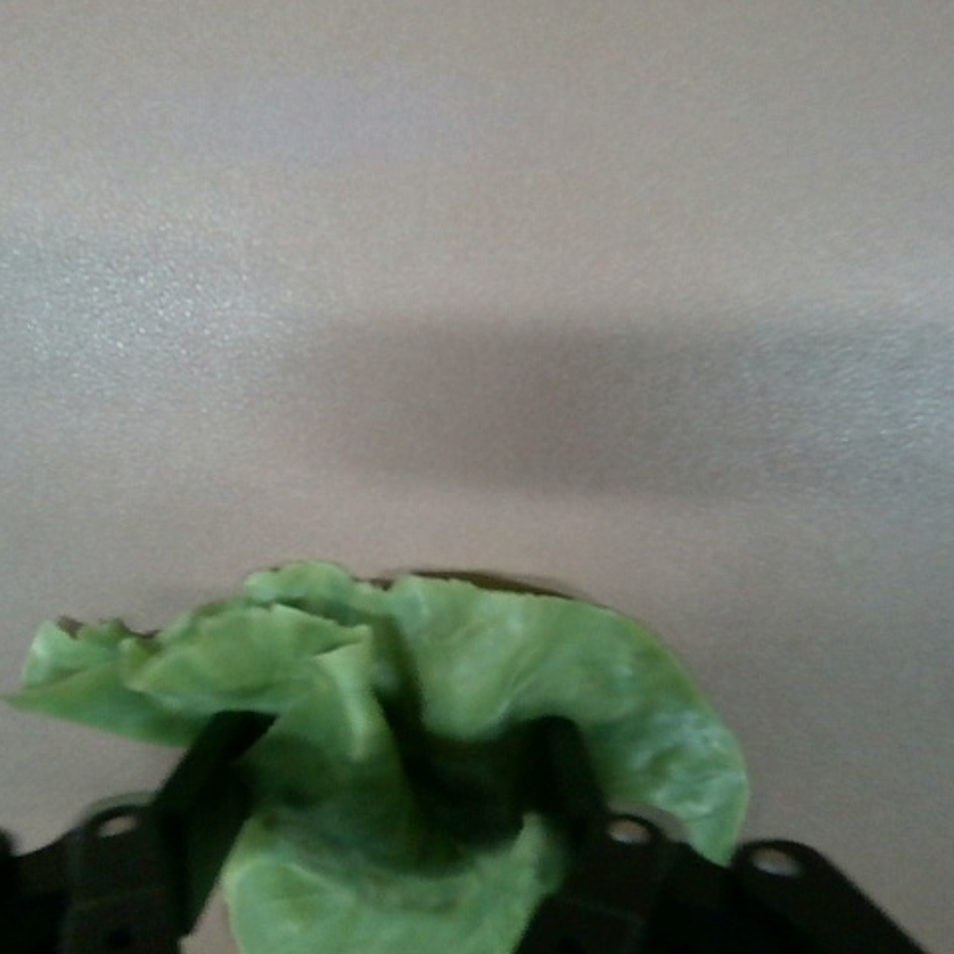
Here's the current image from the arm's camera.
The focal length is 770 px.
Question: Gripper frame: the leaf @ (476,664)'s up/down offset from the tool axis? Round it.
Answer: up by 3 cm

Question: Before grasping the leaf @ (476,664), does the gripper need to go left? Reply YES or NO.
Answer: NO

Question: How much distance separates the camera from the leaf @ (476,664)? Round it.
Answer: 14 cm

